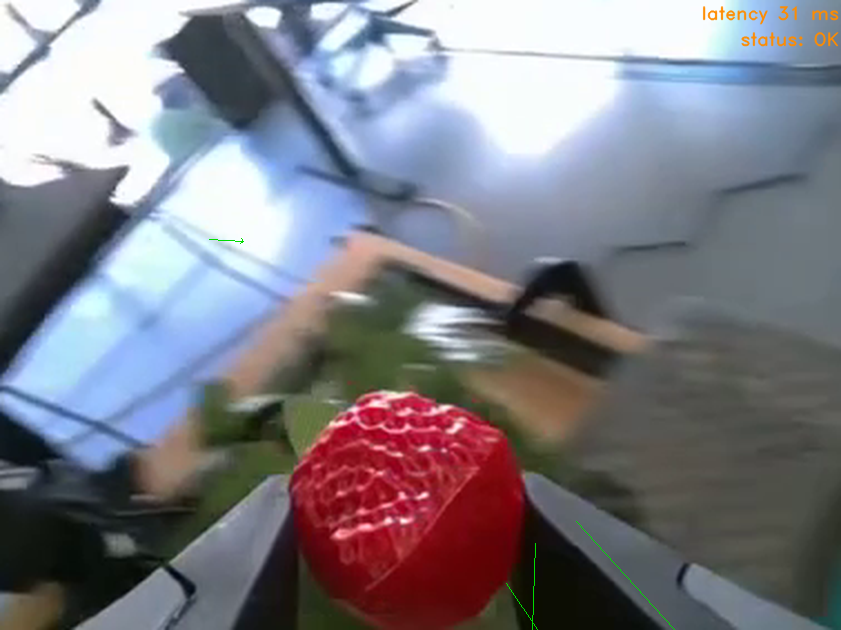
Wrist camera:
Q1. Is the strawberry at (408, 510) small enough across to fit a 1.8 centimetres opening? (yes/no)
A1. no

